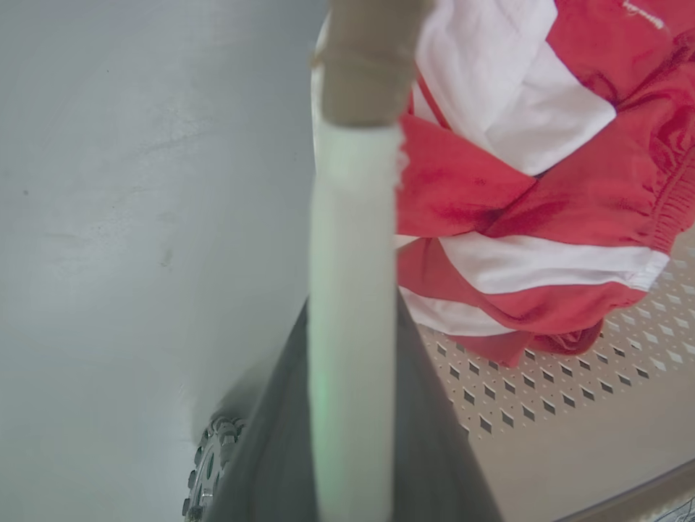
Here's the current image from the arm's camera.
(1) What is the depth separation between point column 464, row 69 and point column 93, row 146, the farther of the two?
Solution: 0.078 m.
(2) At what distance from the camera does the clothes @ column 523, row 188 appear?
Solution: 0.196 m.
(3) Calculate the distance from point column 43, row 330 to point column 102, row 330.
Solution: 0.050 m.
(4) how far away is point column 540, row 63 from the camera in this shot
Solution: 0.189 m.
